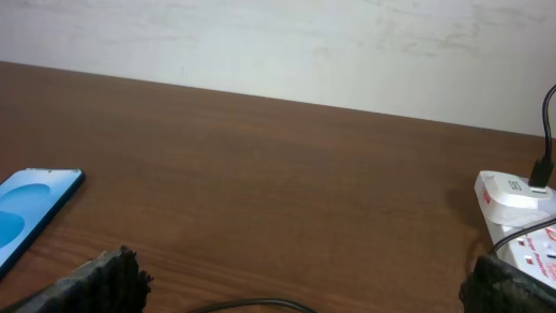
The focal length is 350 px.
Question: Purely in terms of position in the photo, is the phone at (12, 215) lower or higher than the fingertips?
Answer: higher

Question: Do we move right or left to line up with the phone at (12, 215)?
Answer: left

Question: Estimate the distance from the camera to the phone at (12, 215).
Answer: roughly 32.7 cm

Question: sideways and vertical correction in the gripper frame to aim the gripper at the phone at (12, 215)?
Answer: 28.2 cm to the left and 12.9 cm down

